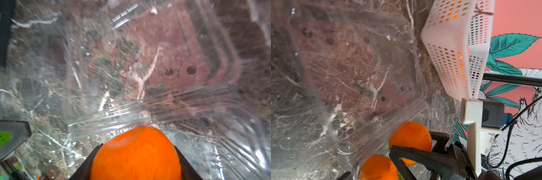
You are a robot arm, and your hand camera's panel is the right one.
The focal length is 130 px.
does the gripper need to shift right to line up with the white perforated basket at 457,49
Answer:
Yep
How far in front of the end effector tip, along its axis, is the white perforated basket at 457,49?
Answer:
The white perforated basket at 457,49: 182 mm.
